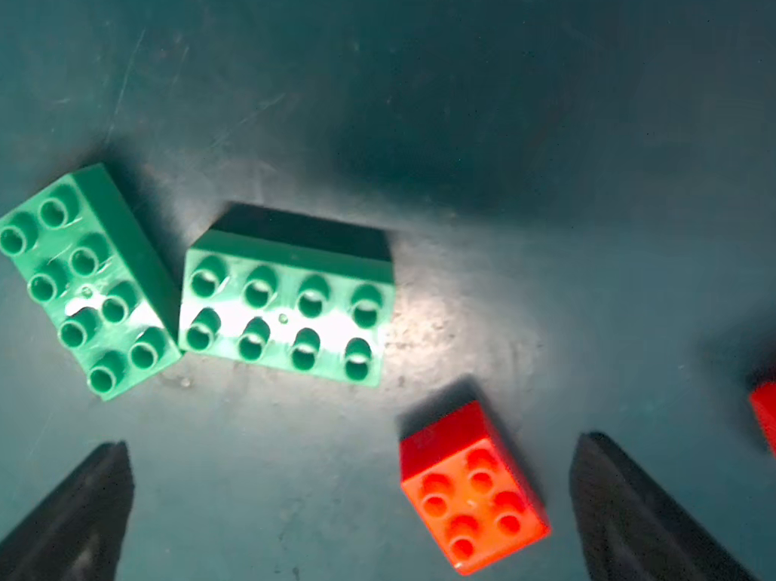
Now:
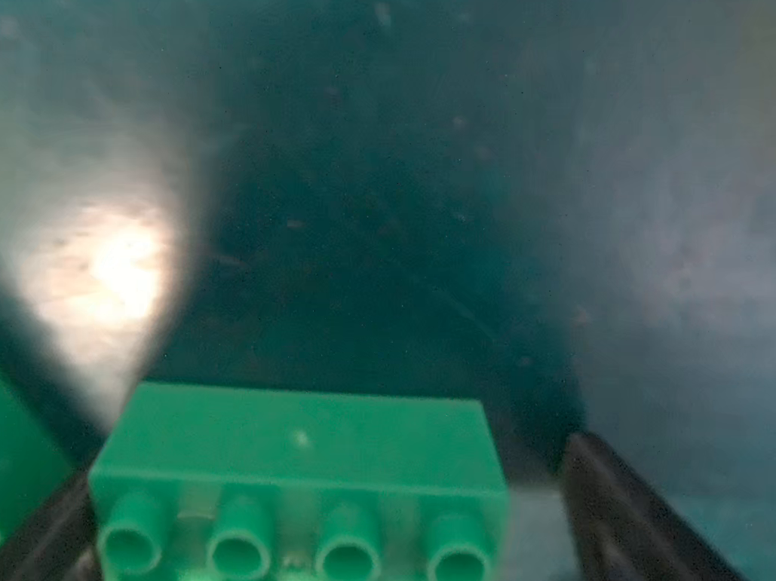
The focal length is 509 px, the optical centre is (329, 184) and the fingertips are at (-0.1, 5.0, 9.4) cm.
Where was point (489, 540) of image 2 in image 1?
[380, 302]
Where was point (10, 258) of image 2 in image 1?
[153, 156]
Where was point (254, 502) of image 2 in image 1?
[269, 270]
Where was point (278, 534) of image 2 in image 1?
[279, 286]
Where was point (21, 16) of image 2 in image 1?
[185, 33]
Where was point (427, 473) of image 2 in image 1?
[359, 276]
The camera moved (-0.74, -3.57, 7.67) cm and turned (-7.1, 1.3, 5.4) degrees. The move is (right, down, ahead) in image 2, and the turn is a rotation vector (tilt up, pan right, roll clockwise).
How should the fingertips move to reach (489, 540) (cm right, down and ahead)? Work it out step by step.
Same point in image 1: (380, 302)
Lens distortion: small
Corrected for the turn = (380, 302) rotated by (7.1, -1.3, -5.4) degrees = (375, 232)
Parallax in y = 232 − 540 = -308 px
Pixels from centre = 232 − 184 = 48 px
Depth = (focal length × move down − pixels from centre × move ahead) ÷ parallax = (509 × (-3.57) − 48 × 7.67) ÷ (-308) = (-1817.13 − 368.16) ÷ (-308) = -2185.29 ÷ (-308) = 7.1 cm
Right of the camera ≈ 2.2 cm
Down from the camera ≈ 4.7 cm
Offset = (right, down, depth) − fingertips = (2.2, 4.7, 7.1) − (-0.1, 5.0, 9.4) = (2.3, -0.3, -2.3) cm
Is that point where the fingertips would close? maybe
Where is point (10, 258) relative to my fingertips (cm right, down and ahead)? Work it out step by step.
Same point in image 1: (153, 156)
Lens distortion: small
Corrected for the turn = (153, 156) rotated by (7.1, -1.3, -5.4) degrees = (133, 109)
Parallax in y = 109 − 258 = -149 px
Pixels from centre = 109 − 184 = -75 px
Depth = (focal length × move down − pixels from centre × move ahead) ÷ parallax = (509 × (-3.57) − (-75) × 7.67) ÷ (-149) = (-1817.13 − (-575.25)) ÷ (-149) = -1241.88 ÷ (-149) = 8.3 cm
Right of the camera = (x − centre x) × depth ÷ focal length = (10 − 329) × 8.3 ÷ 509 = -5.2 cm
Down from the camera = (y − centre y) × depth ÷ focal length = (258 − 184) × 8.3 ÷ 509 = 1.2 cm
Offset = (right, down, depth) − fingertips = (-5.2, 1.2, 8.3) − (-0.1, 5.0, 9.4) = (-5.1, -3.8, -1.1) cm
Is that point where the fingertips would close? no
